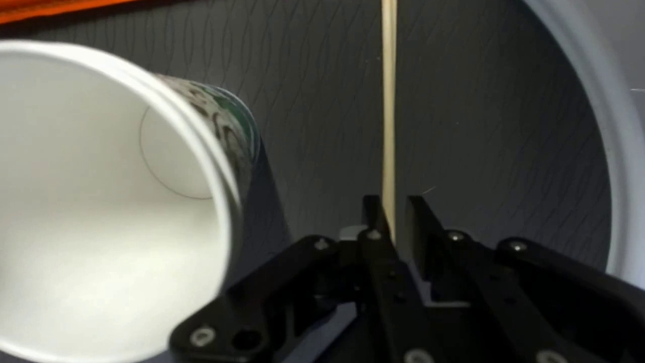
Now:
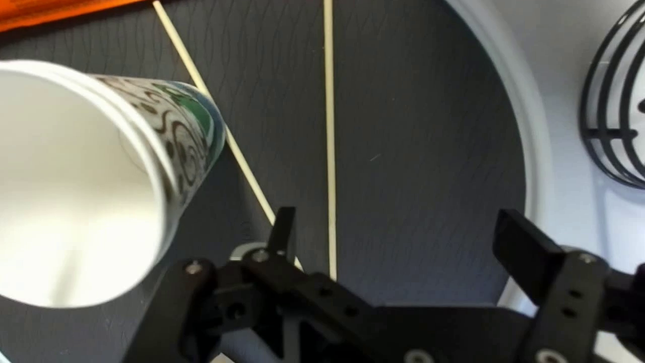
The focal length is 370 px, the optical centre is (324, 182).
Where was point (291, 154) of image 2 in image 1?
[330, 178]
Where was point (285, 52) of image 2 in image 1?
[334, 61]
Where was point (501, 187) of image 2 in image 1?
[577, 235]
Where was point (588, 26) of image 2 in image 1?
out of view
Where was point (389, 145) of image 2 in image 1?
[446, 176]
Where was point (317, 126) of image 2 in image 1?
[363, 148]
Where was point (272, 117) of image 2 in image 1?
[312, 135]
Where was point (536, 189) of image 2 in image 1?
[621, 240]
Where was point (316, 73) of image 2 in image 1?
[367, 87]
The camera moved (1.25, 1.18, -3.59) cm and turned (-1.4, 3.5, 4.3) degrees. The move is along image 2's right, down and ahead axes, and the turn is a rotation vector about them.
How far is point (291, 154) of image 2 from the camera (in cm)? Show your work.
Same point in image 1: (330, 178)
Lens distortion: small
With the camera's turn undone = (330, 178) rotated by (1.4, -3.5, -4.3) degrees = (307, 169)
Parallax in x = 307 − 291 = 16 px
Pixels from centre = 307 − 324 = -17 px
Depth = (focal length × move right − pixels from centre × move ahead) / parallax = (370 × 1.25 − (-17) × (-3.59)) / 16 = (462.5 − 61.03) / 16 = 401.47 / 16 = 25.1 cm
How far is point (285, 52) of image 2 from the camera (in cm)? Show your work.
Same point in image 1: (334, 61)
Lens distortion: small
With the camera's turn undone = (334, 61) rotated by (1.4, -3.5, -4.3) degrees = (302, 51)
Parallax in x = 302 − 285 = 17 px
Pixels from centre = 302 − 324 = -22 px
Depth = (focal length × move right − pixels from centre × move ahead) / parallax = (370 × 1.25 − (-22) × (-3.59)) / 17 = (462.5 − 78.98) / 17 = 383.52 / 17 = 22.6 cm
